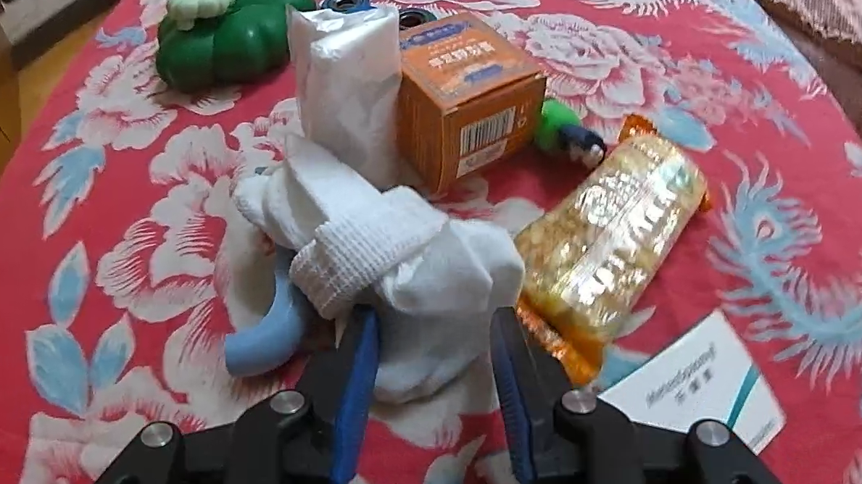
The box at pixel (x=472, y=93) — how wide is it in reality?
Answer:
I'd estimate 0.051 metres.
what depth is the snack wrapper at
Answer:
Roughly 0.136 metres from the viewpoint.
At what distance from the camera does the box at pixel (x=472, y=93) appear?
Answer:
I'd estimate 0.137 metres.
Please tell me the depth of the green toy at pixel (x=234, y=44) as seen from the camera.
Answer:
I'd estimate 0.190 metres.
